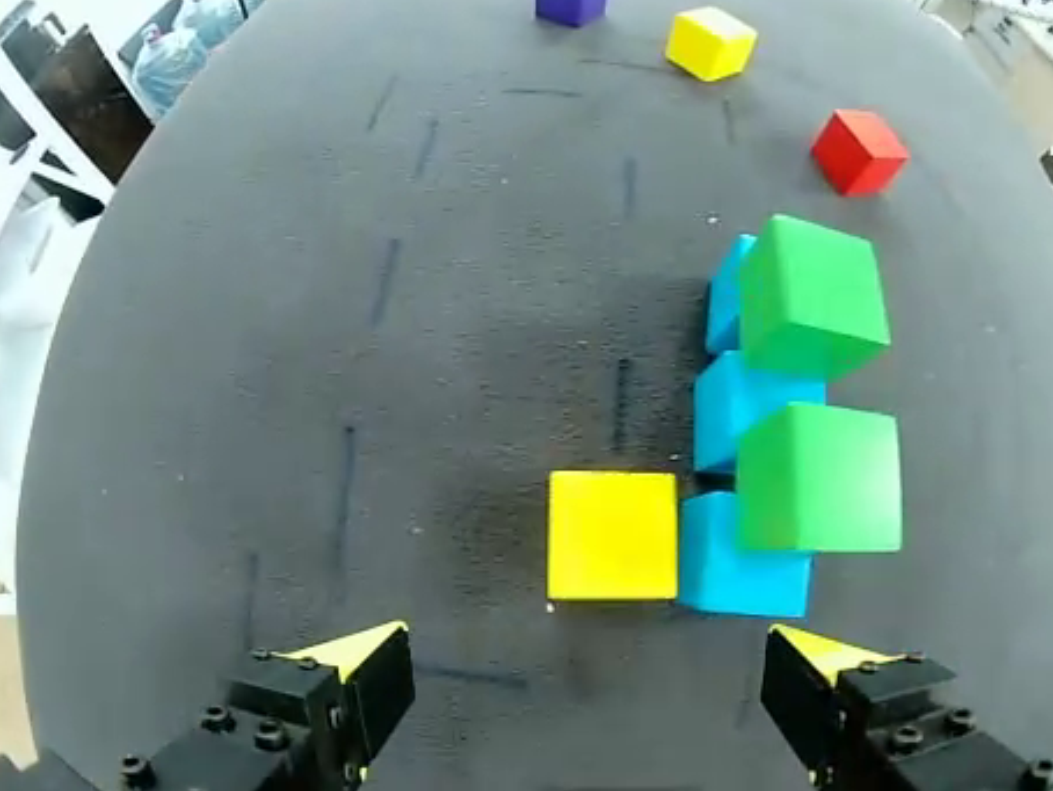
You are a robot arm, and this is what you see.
To fit around the yellow cube at (613, 523), the fingers should spread 3.0 centimeters.
Between the red cube at (859, 154) and the green cube at (819, 465), the object deeper in the scene is the red cube.
